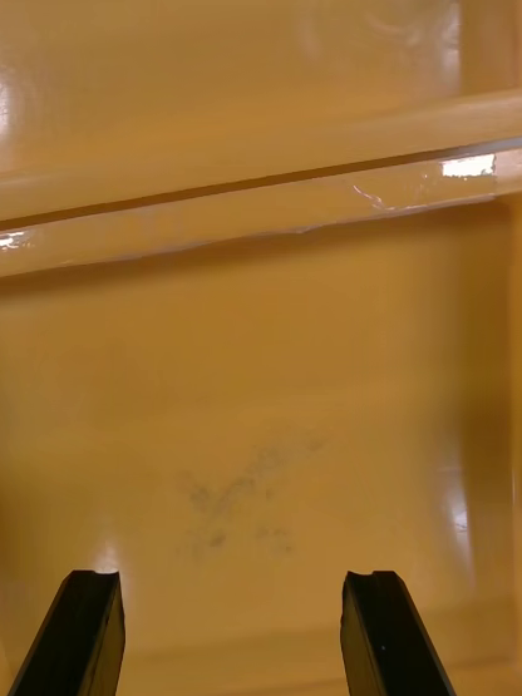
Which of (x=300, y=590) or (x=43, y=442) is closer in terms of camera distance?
(x=43, y=442)

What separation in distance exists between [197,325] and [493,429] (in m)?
0.165

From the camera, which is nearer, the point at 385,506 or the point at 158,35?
the point at 158,35

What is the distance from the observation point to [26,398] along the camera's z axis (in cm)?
24.1

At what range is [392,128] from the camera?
16.1cm

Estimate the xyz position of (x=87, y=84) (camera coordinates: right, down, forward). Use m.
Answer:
(-0.075, -0.114, 0.208)

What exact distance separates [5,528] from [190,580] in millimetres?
105

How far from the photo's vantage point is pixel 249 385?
0.817 feet

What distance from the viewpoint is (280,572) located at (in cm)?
27.9

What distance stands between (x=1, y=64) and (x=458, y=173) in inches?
7.51

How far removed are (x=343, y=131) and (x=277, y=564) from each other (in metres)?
0.225

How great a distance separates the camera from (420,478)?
0.886ft

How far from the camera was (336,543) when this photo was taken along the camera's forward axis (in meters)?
0.277

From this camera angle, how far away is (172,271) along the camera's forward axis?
0.760 feet

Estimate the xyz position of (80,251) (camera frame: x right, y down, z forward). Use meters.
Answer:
(-0.061, -0.033, 0.164)

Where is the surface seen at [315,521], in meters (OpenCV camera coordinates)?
(0.030, 0.095, 0.272)

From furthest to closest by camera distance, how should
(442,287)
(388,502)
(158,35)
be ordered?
(388,502)
(442,287)
(158,35)

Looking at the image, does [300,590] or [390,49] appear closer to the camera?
[390,49]

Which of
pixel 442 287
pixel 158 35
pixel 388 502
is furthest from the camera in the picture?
pixel 388 502

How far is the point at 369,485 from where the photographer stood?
0.882 feet

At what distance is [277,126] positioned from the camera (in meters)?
0.219

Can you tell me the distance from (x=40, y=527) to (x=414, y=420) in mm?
207

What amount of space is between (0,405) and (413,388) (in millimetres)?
209
